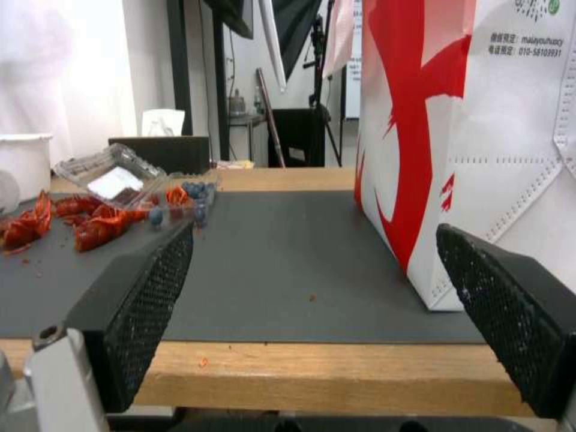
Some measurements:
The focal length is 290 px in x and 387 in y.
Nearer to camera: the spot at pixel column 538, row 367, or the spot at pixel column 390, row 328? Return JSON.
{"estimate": "spot at pixel column 538, row 367"}
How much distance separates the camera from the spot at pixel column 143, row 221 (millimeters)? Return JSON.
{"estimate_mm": 449}
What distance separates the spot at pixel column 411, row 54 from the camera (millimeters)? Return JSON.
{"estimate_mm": 256}
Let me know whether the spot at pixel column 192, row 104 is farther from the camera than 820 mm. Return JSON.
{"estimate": true}
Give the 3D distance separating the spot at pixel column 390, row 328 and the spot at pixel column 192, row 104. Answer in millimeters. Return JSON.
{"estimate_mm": 1016}
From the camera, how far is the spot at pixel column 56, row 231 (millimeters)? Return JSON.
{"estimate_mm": 428}
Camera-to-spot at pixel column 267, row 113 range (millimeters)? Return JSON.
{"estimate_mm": 2608}
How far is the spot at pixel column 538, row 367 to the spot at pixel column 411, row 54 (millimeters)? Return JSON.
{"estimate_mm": 234}
